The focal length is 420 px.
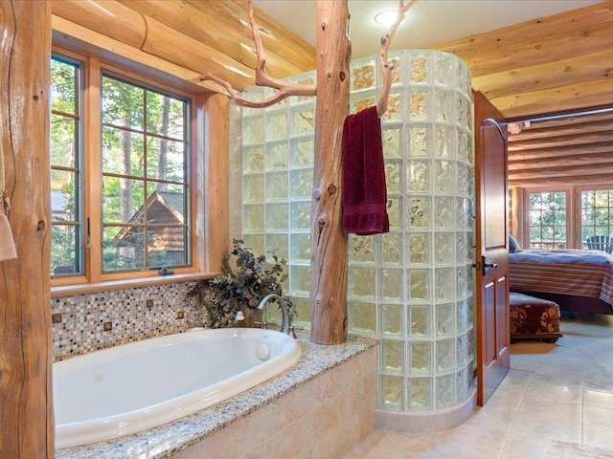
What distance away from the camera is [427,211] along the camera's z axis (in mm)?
2338

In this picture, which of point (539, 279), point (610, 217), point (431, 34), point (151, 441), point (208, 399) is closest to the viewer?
point (151, 441)

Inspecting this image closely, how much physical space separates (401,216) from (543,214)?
770 centimetres

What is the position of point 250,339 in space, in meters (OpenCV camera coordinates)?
(-0.33, 0.65, 2.44)

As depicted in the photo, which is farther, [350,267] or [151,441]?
[350,267]

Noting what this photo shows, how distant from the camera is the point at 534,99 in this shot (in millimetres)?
3158

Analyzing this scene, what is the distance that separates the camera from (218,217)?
2.79 metres

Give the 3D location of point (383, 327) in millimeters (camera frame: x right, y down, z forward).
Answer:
(449, 571, 2418)

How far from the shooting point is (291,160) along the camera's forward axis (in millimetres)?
2727

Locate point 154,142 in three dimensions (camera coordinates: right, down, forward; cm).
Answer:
(-96, -55, 262)

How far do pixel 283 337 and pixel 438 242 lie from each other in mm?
1025

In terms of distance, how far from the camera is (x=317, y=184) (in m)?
2.31

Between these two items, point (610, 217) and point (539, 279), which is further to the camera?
point (610, 217)

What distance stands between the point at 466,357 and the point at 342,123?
161cm

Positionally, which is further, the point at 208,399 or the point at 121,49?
the point at 121,49

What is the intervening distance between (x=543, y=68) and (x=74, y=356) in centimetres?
359

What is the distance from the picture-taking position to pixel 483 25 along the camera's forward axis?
317 cm

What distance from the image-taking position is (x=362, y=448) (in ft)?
7.13

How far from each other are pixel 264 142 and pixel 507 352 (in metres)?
2.44

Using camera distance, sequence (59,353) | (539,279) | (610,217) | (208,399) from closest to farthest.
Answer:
1. (208,399)
2. (59,353)
3. (539,279)
4. (610,217)

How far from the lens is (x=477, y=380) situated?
104 inches

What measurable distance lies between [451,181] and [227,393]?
5.46 feet

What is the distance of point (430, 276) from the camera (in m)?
2.34
